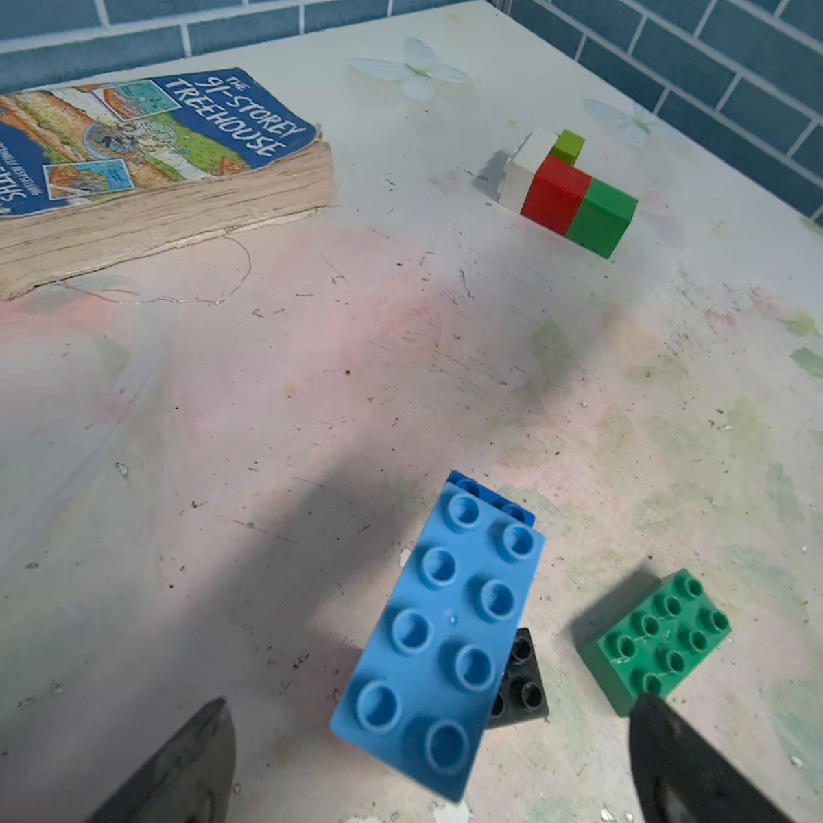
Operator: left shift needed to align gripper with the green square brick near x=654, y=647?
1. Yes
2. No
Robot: 2
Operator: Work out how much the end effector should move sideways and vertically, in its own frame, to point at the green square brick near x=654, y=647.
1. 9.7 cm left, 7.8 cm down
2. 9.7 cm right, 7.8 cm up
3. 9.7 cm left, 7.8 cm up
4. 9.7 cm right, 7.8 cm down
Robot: 4
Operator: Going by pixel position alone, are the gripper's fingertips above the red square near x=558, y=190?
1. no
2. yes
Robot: 1
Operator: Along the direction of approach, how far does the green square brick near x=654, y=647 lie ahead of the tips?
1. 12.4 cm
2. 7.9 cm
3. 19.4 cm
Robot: 2
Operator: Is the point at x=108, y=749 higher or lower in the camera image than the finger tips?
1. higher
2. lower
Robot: 2
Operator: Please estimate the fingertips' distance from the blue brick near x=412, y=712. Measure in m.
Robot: 0.006 m
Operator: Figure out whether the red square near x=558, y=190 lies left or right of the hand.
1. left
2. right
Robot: 2
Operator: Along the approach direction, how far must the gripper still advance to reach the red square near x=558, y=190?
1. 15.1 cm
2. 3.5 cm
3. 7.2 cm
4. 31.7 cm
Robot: 4
